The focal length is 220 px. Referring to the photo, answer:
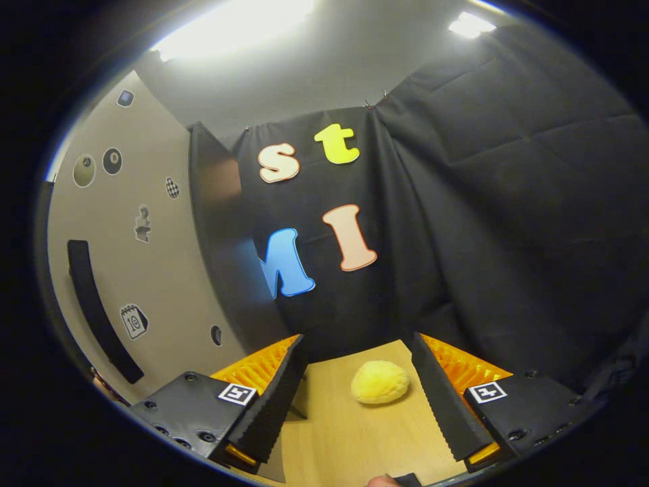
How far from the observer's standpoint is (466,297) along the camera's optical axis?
682 mm

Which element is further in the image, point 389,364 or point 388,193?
point 388,193

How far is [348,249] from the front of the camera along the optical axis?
91.4 centimetres

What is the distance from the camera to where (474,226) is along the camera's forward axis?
642 millimetres

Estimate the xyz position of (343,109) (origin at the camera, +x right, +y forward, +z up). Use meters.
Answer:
(0.075, 1.065, 0.903)

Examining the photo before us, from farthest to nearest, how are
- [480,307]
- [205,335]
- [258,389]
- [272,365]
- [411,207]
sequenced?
1. [411,207]
2. [480,307]
3. [205,335]
4. [272,365]
5. [258,389]

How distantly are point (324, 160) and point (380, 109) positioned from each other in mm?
532

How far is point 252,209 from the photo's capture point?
3.062 feet

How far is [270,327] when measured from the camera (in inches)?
21.96

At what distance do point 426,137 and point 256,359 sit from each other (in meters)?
0.99

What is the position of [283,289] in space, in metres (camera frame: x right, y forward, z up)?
(-0.171, 0.859, -0.209)

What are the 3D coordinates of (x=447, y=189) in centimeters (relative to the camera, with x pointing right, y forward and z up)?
(47.7, 73.4, 24.8)

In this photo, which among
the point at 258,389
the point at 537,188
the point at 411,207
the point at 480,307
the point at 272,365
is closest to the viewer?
the point at 258,389

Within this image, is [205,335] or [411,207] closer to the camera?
[205,335]

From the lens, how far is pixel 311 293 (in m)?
0.88

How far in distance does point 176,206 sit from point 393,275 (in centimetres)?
84.6

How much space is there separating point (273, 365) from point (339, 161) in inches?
41.63

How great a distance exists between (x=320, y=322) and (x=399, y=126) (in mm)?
1106

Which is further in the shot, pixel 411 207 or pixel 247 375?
pixel 411 207

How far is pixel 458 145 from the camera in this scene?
61.4 centimetres

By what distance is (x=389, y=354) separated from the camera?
679 mm

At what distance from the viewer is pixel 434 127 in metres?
0.70

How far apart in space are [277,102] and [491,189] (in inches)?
52.05
